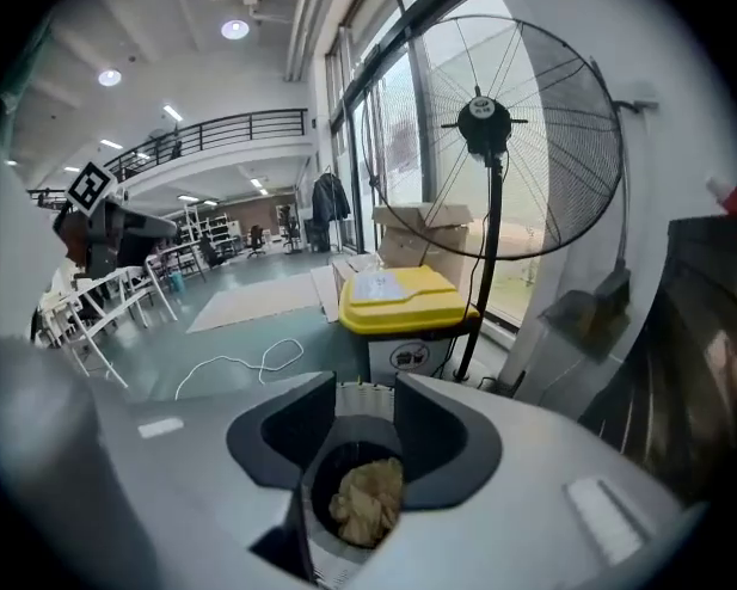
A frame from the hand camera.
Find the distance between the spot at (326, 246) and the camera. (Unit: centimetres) 376.0
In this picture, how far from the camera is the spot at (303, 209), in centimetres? 391.2
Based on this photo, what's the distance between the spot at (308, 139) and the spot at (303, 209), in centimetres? 175.6
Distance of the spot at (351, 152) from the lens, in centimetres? 222.1
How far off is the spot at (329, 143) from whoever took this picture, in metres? 2.815
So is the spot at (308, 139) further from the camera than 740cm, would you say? No
